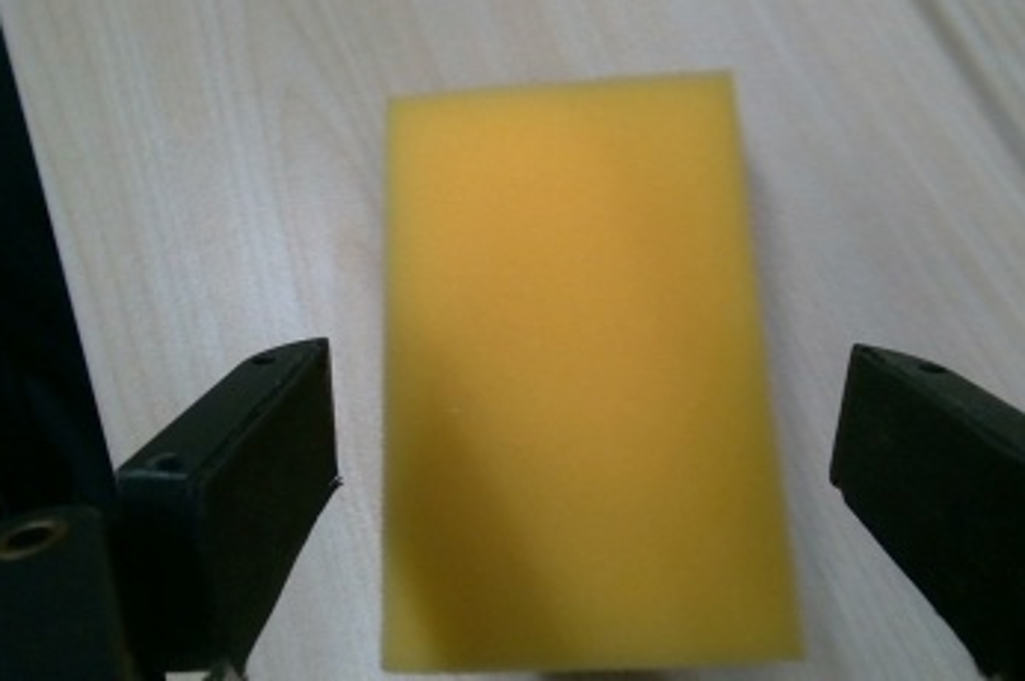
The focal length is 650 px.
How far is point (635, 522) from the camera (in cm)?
11.1
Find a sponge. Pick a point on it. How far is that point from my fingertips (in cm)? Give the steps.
Where the fingertips would meet: pixel (571, 362), depth ≈ 11.2 cm
Sponge: pixel (582, 371), depth ≈ 11.7 cm
Forward = object depth - fingertip depth = 11.7 - 11.2 = 0.5 cm
Right of the fingertips ≈ 0.2 cm
Down from the fingertips ≈ 0.2 cm
Total distance = √(forward² + right² + down²) = √(0.5² + 0.2² + 0.2²) = 0.6 cm
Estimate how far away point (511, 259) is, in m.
0.123
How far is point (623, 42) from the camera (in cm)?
16.1
